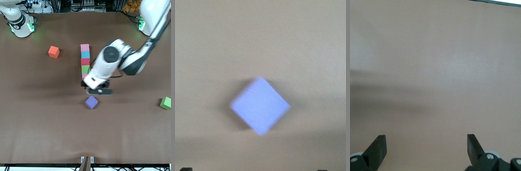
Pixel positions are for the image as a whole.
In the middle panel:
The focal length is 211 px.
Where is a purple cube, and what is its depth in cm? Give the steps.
Location: (260, 106)
Opposite edges: (244, 121), (275, 90)
Size in the image = sqrt((275 - 244)^2 + (121 - 90)^2) = 44 px
Actual size: about 6.2 cm
Depth = focal length * actual size / size in the image = 211 * 6.2 / 44 = 29.7 cm
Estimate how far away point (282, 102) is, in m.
0.30
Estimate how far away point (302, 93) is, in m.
0.37
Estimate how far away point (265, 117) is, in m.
0.30
